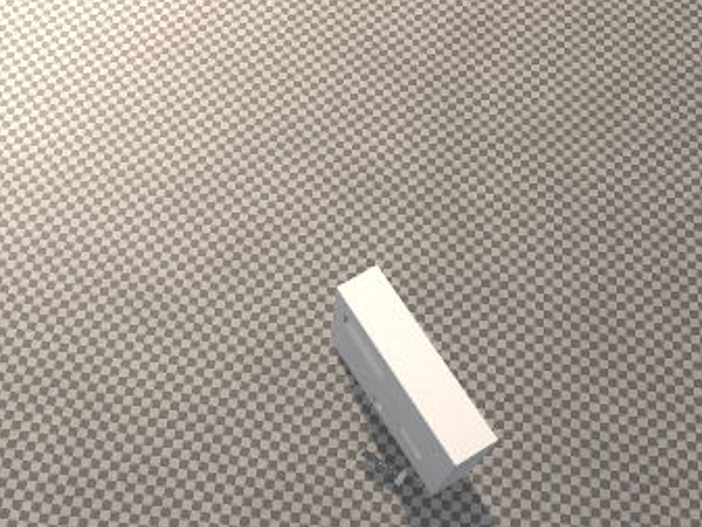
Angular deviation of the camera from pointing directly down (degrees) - 25°
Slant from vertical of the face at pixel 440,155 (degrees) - 90°
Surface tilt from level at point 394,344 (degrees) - 0°
